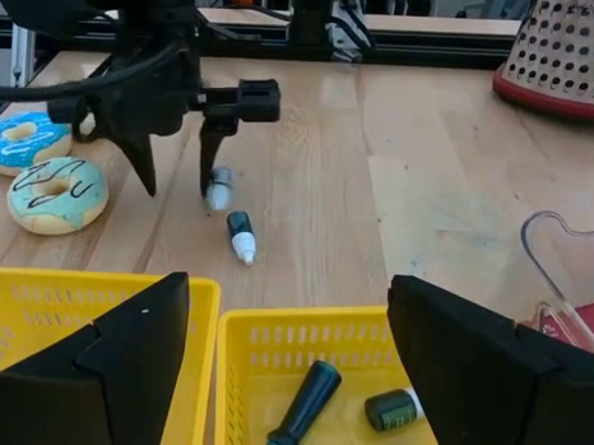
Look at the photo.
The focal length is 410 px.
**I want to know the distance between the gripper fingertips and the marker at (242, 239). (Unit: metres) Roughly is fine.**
0.22 m

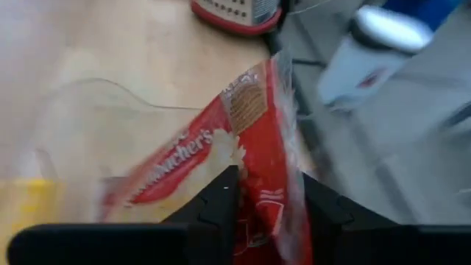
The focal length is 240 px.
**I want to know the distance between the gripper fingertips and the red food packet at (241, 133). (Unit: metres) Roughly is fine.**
0.02 m

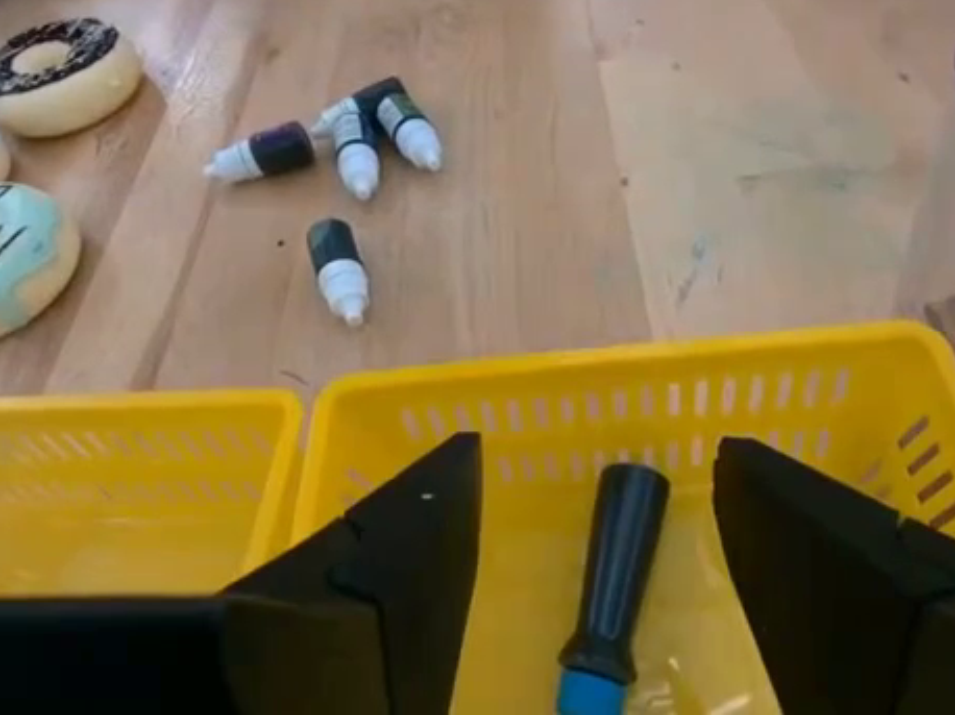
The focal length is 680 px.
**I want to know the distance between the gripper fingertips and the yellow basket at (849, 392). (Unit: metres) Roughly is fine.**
0.09 m

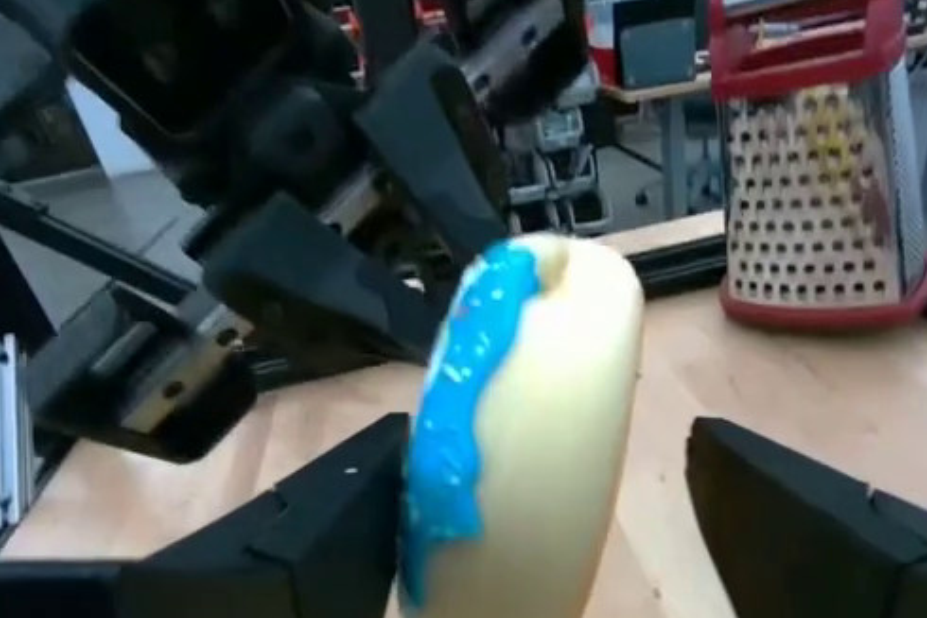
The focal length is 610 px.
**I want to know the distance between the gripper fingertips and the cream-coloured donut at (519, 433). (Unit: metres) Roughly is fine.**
0.03 m

